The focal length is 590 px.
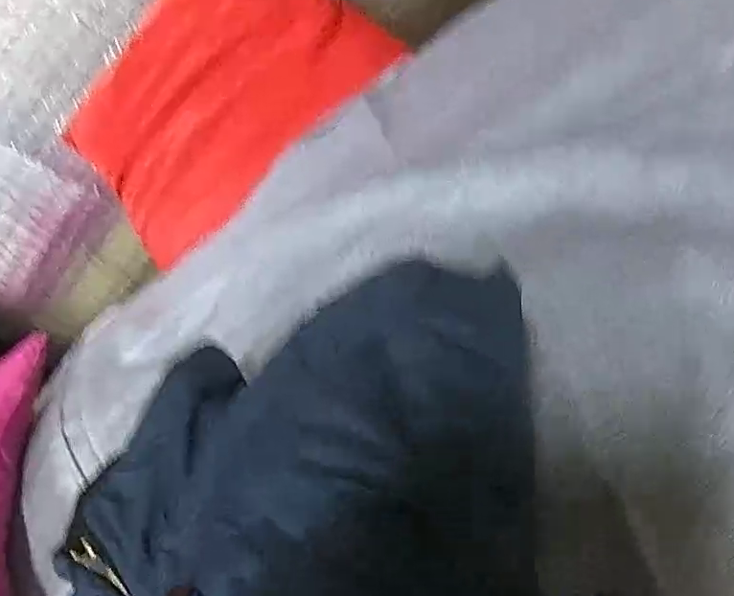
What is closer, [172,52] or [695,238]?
[695,238]

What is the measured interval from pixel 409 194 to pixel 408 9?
0.57 m

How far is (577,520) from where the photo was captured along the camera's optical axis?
0.15 meters

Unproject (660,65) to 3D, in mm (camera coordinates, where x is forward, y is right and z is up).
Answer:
(246, 136, 120)

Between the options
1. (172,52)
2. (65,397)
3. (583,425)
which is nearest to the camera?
(583,425)

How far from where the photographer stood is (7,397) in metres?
0.57

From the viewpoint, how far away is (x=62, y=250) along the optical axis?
910mm

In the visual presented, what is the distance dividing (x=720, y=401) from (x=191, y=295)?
0.47 m

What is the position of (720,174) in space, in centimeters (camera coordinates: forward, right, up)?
(18.2, 12.3, 5.1)

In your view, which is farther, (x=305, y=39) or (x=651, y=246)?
(x=305, y=39)

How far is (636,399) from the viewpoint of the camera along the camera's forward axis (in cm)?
16.2

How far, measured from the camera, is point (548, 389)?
189mm

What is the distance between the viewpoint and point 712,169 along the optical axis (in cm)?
18.6

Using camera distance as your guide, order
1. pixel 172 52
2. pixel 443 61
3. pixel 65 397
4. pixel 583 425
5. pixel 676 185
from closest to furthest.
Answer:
pixel 583 425 → pixel 676 185 → pixel 443 61 → pixel 65 397 → pixel 172 52

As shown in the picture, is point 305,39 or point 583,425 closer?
point 583,425

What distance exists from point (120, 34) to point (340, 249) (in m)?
0.62

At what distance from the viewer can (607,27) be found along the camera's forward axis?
30.6 cm

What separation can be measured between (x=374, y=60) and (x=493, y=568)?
562 mm

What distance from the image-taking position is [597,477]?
156 mm

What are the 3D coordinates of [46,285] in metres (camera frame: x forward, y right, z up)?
(0.936, -0.562, 0.049)

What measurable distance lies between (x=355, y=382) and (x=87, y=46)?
786 millimetres

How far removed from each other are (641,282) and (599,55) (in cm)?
17.4

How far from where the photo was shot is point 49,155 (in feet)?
2.67
